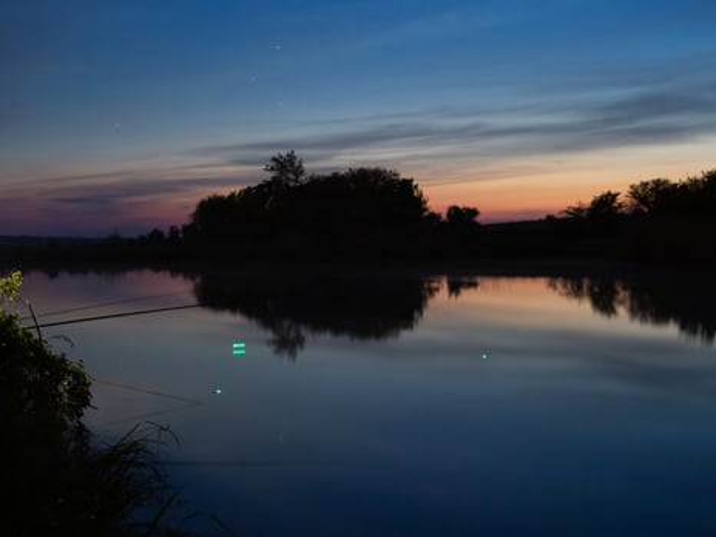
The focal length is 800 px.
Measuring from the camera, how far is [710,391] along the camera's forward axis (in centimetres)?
903

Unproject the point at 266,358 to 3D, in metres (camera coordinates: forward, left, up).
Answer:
(11.16, 1.30, -1.27)

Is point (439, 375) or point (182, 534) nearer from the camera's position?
point (182, 534)

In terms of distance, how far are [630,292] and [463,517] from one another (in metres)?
17.7

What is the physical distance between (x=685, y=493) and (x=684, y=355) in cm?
631

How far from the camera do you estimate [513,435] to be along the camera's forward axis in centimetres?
707

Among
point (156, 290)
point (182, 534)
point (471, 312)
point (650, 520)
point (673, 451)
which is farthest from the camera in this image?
point (156, 290)

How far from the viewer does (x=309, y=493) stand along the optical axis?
5.51m

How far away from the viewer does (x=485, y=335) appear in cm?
1366

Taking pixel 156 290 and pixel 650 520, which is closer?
pixel 650 520

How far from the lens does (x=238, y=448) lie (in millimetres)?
6557

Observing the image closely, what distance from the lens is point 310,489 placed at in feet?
18.3

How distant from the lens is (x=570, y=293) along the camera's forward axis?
21989 millimetres

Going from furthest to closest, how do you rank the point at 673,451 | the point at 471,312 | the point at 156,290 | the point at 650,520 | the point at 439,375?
the point at 156,290 > the point at 471,312 > the point at 439,375 > the point at 673,451 > the point at 650,520

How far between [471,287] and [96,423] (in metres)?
18.3

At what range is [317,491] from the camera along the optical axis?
5.55 metres

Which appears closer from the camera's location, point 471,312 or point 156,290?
point 471,312

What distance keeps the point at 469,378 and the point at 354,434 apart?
9.77ft

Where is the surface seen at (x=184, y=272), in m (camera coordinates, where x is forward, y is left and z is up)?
(36.33, 8.03, -0.18)

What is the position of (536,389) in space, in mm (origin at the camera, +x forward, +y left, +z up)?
(9095, -1979, -1354)

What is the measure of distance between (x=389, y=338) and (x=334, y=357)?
2.12m

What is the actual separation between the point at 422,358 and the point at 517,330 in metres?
3.75

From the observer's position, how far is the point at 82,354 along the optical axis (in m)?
11.7
